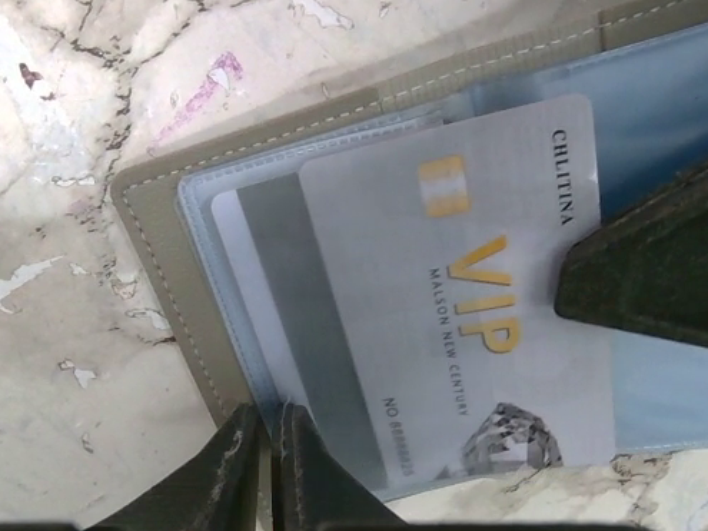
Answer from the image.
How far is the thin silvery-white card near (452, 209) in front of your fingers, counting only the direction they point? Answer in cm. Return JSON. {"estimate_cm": 2.3}
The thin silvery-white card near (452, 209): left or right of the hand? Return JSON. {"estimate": "right"}
